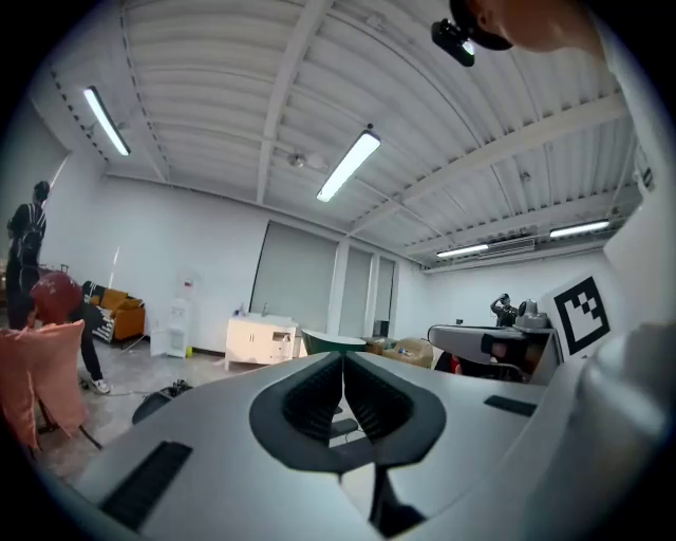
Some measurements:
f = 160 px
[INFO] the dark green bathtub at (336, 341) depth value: 244 centimetres.
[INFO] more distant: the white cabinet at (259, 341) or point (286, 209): Point (286, 209).
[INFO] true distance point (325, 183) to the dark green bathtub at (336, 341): 229 centimetres.
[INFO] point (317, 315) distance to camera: 317 centimetres.
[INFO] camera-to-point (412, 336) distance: 432 centimetres.
